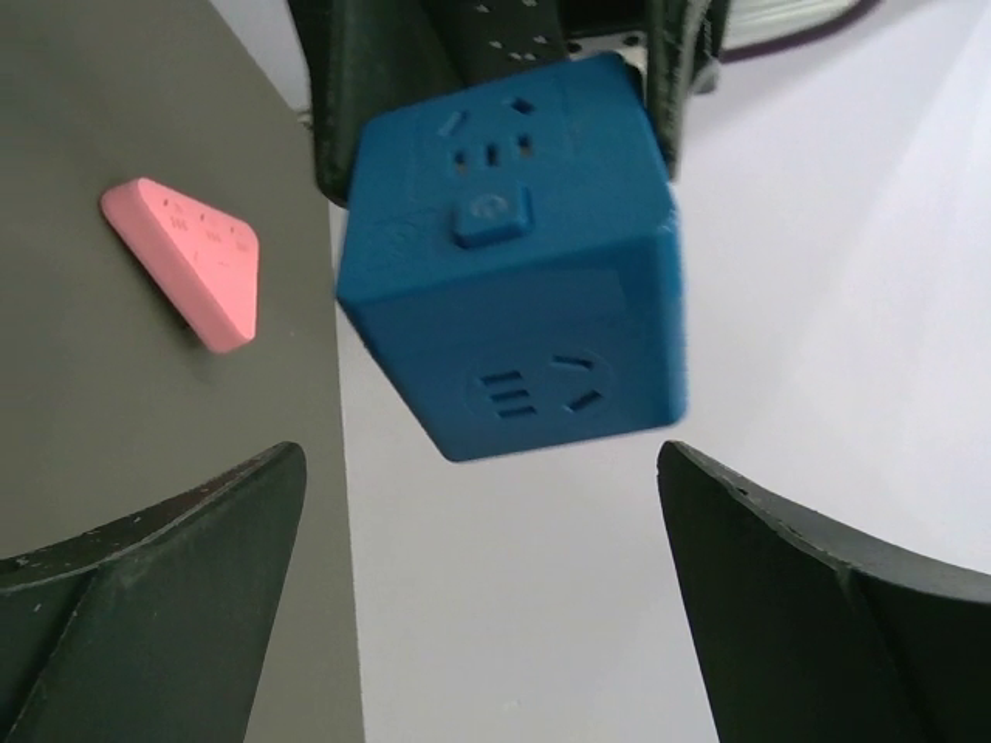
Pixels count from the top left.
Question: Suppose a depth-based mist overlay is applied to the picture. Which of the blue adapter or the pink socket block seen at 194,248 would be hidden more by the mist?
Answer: the pink socket block

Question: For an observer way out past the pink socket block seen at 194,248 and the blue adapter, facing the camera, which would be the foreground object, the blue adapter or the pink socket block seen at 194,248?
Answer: the pink socket block

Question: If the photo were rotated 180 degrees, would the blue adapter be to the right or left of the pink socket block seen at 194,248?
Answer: left

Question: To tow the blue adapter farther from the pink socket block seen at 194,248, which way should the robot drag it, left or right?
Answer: right

